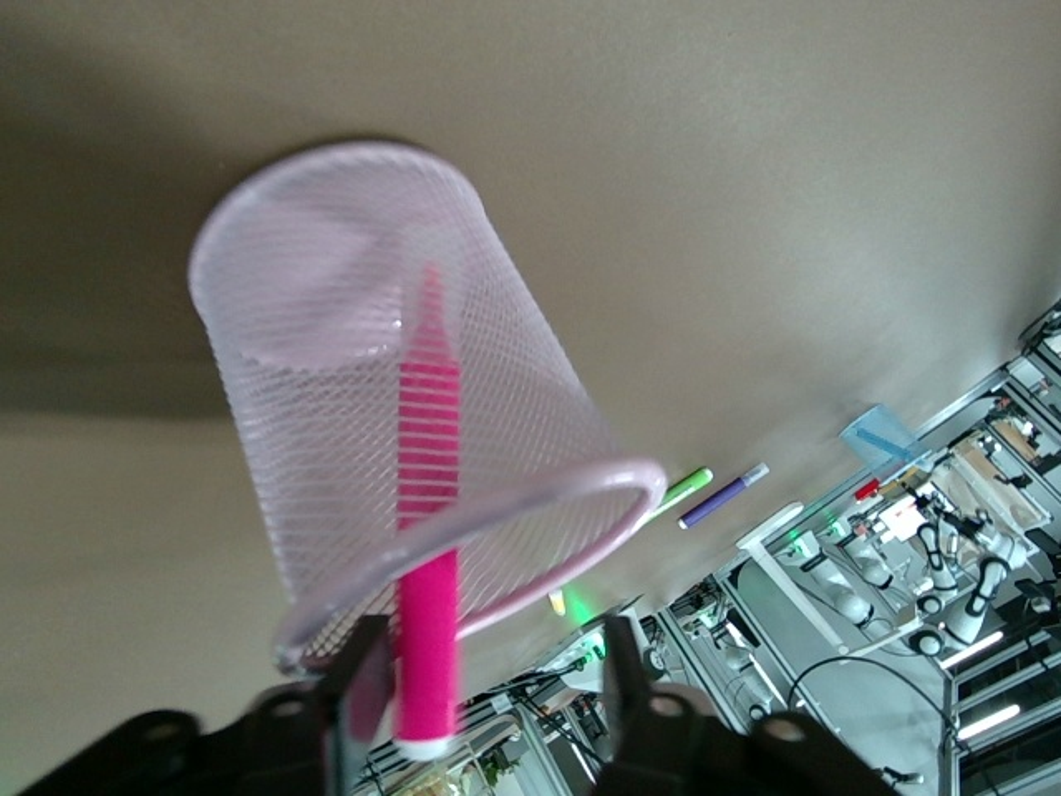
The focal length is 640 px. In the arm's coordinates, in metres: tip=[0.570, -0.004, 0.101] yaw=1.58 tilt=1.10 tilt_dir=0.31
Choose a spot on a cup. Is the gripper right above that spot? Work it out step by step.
Cup: pixel (332, 297)
Going straight down, the gripper lands at: (470, 602)
Gap right in the picture: about 0.006 m (measured parallel to the ground, though from here the point appears left of the landing spot)
Gap up in the picture: about 0.055 m
Picture right, in the arm's axes = (cos(yaw), sin(yaw)) = (cos(1.58), sin(1.58)) = (-0.009, 1.000)
Picture up, in the arm's axes = (-sin(yaw), cos(yaw)) = (-1.000, -0.009)
Move = gap right * picture right + gap up * picture up = 0.006 * (-0.009, 1.000) + 0.055 * (-1.000, -0.009) = (-0.055, 0.006) m
Goal = tip + move = (0.570, -0.004) + (-0.055, 0.006) = (0.515, 0.002) m
Length of the move = sqrt((-0.055)^2 + 0.006^2) = 0.055 m
Lined up (within 0.02 m)? 0.055 >= 0.02, so no
